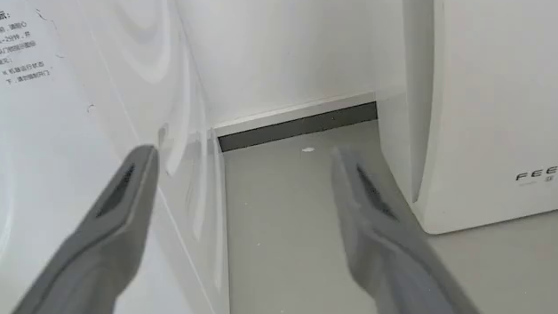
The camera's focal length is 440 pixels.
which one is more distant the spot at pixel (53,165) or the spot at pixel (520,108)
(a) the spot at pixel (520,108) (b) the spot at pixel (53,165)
(a) the spot at pixel (520,108)
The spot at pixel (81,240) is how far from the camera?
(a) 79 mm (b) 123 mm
(a) 79 mm
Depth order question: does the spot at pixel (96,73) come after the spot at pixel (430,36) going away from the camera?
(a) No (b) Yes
(a) No
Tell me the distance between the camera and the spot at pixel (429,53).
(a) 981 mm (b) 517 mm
(b) 517 mm
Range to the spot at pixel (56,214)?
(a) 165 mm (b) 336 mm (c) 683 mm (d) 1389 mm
(b) 336 mm
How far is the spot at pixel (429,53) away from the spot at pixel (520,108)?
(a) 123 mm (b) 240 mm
(a) 123 mm
